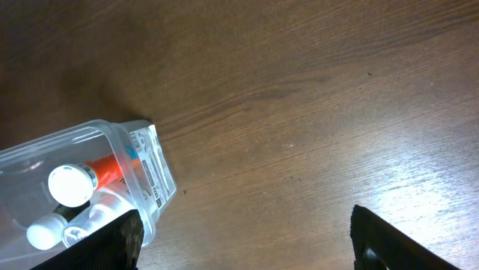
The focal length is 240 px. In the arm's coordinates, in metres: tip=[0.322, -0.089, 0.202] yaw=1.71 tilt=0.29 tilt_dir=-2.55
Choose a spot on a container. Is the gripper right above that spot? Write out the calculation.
Container: pixel (135, 137)
Where the gripper would land: (260, 133)
Gap right in the image ~ -0.130 m
Gap up in the image ~ 0.003 m
Image right, in the arm's axes = (cos(yaw), sin(yaw)) = (cos(1.71), sin(1.71)) = (-0.139, 0.990)
Image up, in the arm's axes = (-sin(yaw), cos(yaw)) = (-0.990, -0.139)
Move = gap right * image right + gap up * image up = -0.130 * (-0.139, 0.990) + 0.003 * (-0.990, -0.139) = (0.015, -0.129) m
New position = tip + move = (0.322, -0.089) + (0.015, -0.129) = (0.337, -0.218) m
Length of the move = sqrt(0.015**2 + (-0.129)**2) = 0.130 m
Lined up (within 0.02 m)? 0.130 >= 0.02, so no
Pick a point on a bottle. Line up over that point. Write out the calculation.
Bottle: pixel (43, 231)
Where the gripper would land: (260, 133)
Gap right in the image ~ -0.202 m
Gap up in the image ~ -0.082 m
Image right, in the arm's axes = (cos(yaw), sin(yaw)) = (cos(1.71), sin(1.71)) = (-0.139, 0.990)
Image up, in the arm's axes = (-sin(yaw), cos(yaw)) = (-0.990, -0.139)
Move = gap right * image right + gap up * image up = -0.202 * (-0.139, 0.990) + (-0.082) * (-0.990, -0.139) = (0.109, -0.189) m
New position = tip + move = (0.322, -0.089) + (0.109, -0.189) = (0.431, -0.278) m
Length of the move = sqrt(0.109**2 + (-0.189)**2) = 0.218 m
Lined up before the move (within 0.02 m)? 0.218 >= 0.02, so no
